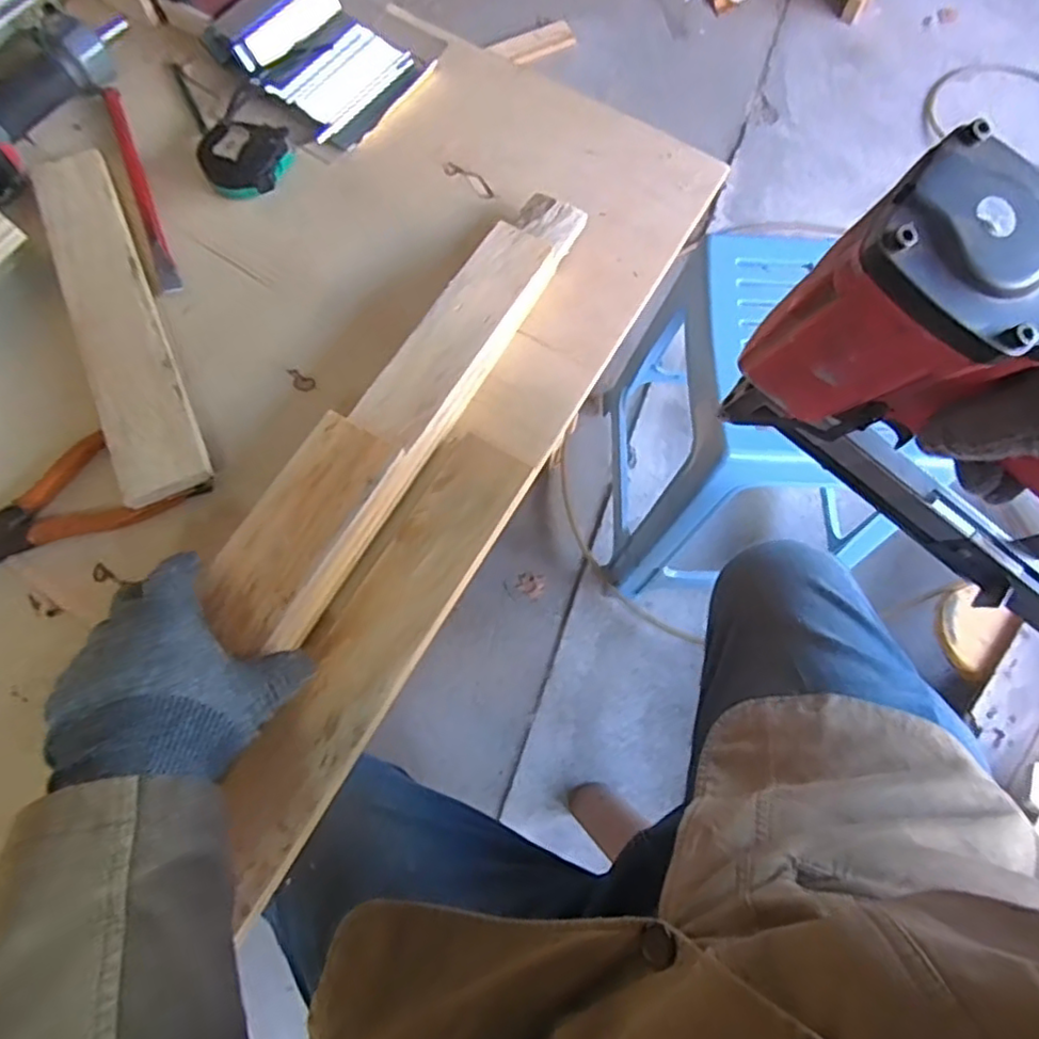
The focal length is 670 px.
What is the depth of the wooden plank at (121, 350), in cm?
55.0
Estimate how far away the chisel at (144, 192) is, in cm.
60.3
